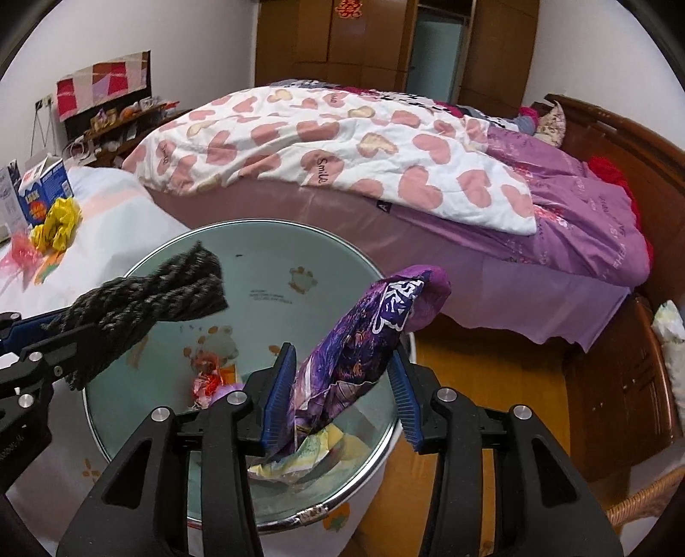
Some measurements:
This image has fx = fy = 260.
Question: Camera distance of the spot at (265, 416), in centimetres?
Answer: Estimated at 7.3cm.

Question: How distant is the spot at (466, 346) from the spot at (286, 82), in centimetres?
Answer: Approximately 190.3cm.

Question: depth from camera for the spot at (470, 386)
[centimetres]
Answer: The spot at (470, 386) sits about 75.0cm away.

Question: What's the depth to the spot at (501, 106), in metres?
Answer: 2.065m, roughly.

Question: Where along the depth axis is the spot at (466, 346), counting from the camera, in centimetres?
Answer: The depth is 85.4cm.

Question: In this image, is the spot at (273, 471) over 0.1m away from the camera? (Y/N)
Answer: Y

